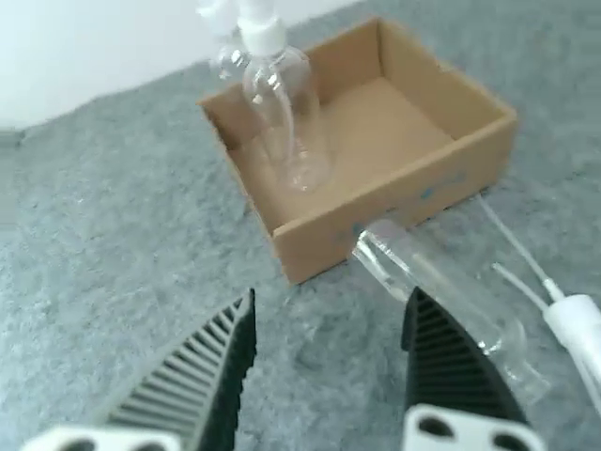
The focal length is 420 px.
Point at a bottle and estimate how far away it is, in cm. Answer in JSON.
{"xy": [278, 88], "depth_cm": 25.1}
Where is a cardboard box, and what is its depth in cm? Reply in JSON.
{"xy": [420, 138], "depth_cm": 32.0}
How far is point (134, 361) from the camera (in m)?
0.261
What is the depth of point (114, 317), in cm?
28.4
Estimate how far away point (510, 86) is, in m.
0.336
